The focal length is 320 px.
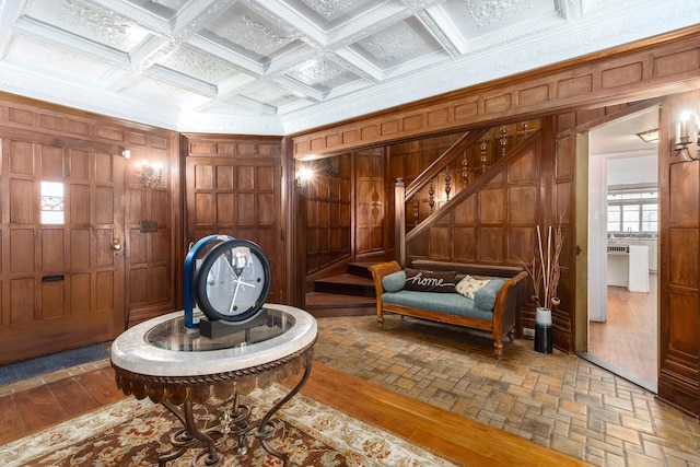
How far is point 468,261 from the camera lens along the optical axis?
4.61m

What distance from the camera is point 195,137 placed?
451 centimetres

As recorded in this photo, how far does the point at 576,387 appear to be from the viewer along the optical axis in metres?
2.75

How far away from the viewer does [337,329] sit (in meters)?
4.32

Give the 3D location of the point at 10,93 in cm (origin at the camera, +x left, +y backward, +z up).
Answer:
(335, -319, 138)

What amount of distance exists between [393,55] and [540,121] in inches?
90.0

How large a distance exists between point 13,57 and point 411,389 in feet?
15.4

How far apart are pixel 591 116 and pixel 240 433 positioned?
14.1 feet

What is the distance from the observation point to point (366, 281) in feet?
18.6

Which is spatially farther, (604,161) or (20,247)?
(604,161)

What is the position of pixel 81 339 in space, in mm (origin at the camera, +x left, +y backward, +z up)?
(3030, -3656, -1197)

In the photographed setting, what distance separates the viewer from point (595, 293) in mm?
4582

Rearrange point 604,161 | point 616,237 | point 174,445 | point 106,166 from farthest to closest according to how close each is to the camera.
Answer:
point 616,237, point 604,161, point 106,166, point 174,445

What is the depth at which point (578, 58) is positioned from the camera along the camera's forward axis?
8.04 ft

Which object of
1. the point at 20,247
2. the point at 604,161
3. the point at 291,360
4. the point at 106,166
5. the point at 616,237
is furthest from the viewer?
the point at 616,237

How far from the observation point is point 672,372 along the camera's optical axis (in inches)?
97.7

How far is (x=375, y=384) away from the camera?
280 centimetres

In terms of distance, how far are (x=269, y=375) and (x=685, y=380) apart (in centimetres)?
302

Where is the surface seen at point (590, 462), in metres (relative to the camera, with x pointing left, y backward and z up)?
(-1.39, -1.87, -1.32)

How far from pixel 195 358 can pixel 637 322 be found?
5.75m

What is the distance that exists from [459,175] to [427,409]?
488cm

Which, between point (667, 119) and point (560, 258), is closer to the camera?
point (667, 119)

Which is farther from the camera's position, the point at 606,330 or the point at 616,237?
the point at 616,237
